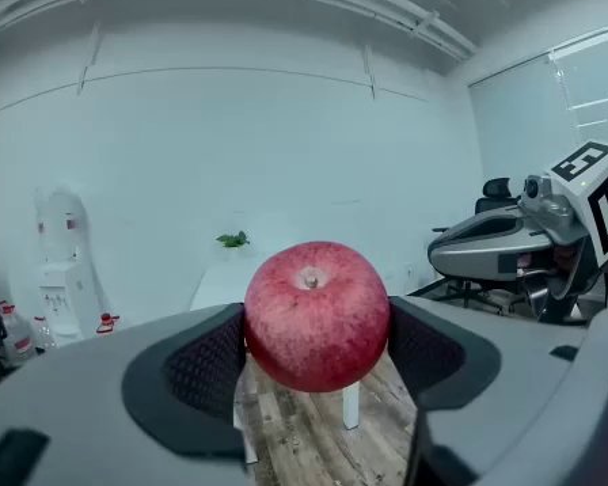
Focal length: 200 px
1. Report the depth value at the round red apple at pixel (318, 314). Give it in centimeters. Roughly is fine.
8 cm
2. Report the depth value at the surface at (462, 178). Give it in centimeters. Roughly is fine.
200 cm
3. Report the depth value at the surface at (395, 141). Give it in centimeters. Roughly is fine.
160 cm
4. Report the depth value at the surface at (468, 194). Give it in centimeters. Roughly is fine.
199 cm
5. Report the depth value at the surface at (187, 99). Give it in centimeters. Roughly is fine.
105 cm
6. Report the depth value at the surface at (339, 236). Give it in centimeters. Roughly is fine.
159 cm
